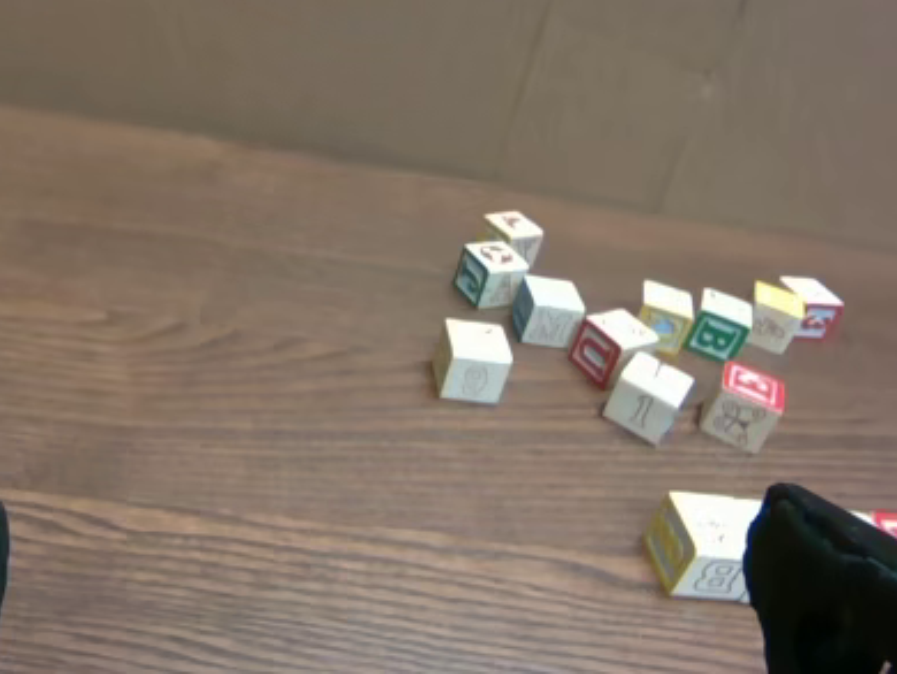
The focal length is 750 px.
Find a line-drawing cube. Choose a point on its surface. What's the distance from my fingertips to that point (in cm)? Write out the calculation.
Where the fingertips would meet: at (343, 526), depth ≈ 9.5 cm
Line-drawing cube: at (548, 309), depth ≈ 41.8 cm
Ahead = object depth - fingertip depth = 41.8 - 9.5 = 32.3 cm
Right of the fingertips ≈ 11.2 cm
Down from the fingertips ≈ -0.7 cm
Distance = sqrt(ahead^2 + right^2 + down^2) = sqrt(32.3^2 + 11.2^2 + (-0.7)^2) = 34.2 cm
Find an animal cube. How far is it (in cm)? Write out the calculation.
Position in the image: (472, 355)
Edge pixels: (467, 401), (477, 323)
Apparent size = sqrt((477 - 467)^2 + (401 - 323)^2) = 79 px
Physical size ≈ 3.9 cm
Depth = focal length * physical size / apparent size = 750 * 3.9 / 79 = 37.0 cm
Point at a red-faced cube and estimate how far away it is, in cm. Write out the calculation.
Position in the image: (615, 337)
Edge pixels: (582, 370), (634, 318)
Apparent size = sqrt((634 - 582)^2 + (370 - 318)^2) = 74 px
Physical size ≈ 4.0 cm
Depth = focal length * physical size / apparent size = 750 * 4.0 / 74 = 40.5 cm
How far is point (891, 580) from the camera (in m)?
0.068
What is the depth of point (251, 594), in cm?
26.4
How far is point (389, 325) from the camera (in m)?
0.423
